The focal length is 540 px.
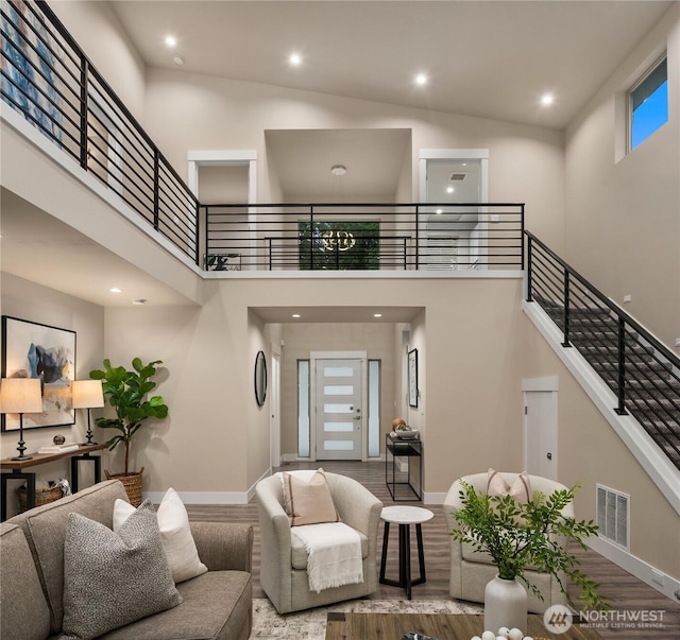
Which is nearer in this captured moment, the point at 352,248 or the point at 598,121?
the point at 598,121

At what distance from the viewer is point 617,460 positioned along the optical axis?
13.7 feet

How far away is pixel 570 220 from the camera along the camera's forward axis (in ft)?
24.0

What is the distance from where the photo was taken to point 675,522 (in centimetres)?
352

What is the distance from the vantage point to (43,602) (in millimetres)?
2059

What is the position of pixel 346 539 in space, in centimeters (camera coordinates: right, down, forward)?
(4, 139, 340)

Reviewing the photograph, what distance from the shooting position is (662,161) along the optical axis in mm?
5258

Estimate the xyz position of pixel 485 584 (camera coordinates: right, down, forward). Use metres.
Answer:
(0.90, 1.65, 3.36)

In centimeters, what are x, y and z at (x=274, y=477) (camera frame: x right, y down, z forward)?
(-47, 114, 392)

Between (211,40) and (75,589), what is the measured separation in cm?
634

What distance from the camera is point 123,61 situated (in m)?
6.61

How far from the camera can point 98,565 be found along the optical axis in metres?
2.16

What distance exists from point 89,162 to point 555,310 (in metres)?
5.67

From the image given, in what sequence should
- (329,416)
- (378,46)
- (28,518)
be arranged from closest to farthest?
(28,518), (378,46), (329,416)

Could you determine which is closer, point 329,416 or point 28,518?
point 28,518

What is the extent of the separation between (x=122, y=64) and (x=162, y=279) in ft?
11.1

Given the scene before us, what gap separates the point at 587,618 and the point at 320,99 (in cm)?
676

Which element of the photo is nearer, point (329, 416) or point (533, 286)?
point (533, 286)

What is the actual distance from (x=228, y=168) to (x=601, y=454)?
19.8 ft

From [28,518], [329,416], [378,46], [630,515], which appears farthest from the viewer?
[329,416]

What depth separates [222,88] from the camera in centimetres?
750

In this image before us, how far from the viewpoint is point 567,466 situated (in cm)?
498

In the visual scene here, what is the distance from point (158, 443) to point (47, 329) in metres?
1.94
